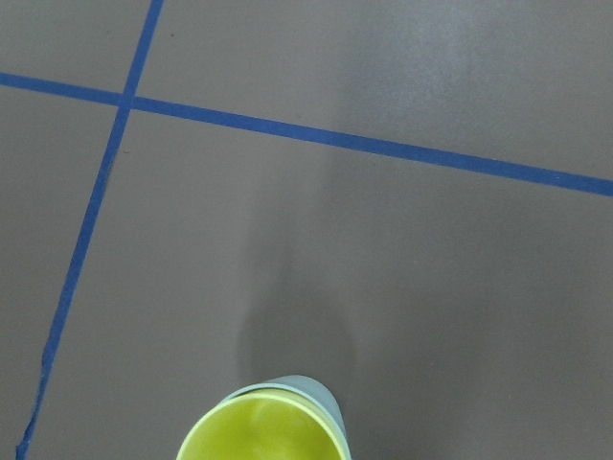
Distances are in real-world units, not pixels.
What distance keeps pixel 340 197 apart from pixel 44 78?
254mm

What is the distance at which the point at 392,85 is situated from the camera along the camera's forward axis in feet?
1.012

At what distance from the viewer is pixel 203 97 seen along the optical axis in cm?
32.6

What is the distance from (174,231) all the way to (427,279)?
178mm

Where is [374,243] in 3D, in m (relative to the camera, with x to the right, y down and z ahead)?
(0.045, 0.010, 0.295)

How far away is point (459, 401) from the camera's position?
0.275 meters

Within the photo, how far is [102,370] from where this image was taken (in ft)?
1.011

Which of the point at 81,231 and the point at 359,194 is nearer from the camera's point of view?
the point at 359,194

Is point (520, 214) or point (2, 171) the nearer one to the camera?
point (520, 214)

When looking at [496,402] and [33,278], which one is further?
[33,278]

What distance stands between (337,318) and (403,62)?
0.600ft

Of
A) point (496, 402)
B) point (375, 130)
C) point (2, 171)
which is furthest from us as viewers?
point (2, 171)

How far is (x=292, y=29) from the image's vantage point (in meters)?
0.324

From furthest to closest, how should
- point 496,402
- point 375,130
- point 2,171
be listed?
point 2,171, point 375,130, point 496,402

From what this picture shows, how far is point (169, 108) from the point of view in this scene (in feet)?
1.080

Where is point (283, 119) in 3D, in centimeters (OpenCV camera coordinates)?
(-1.7, -7.8, 31.6)

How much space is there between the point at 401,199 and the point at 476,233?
5.3 cm

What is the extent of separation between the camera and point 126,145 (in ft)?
1.080

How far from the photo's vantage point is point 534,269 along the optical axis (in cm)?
28.0

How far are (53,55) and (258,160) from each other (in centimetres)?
19.2

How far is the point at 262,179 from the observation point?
31.1 centimetres

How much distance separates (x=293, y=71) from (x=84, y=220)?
0.188 meters

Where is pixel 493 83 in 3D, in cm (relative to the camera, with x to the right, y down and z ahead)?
(12.7, -9.8, 29.9)
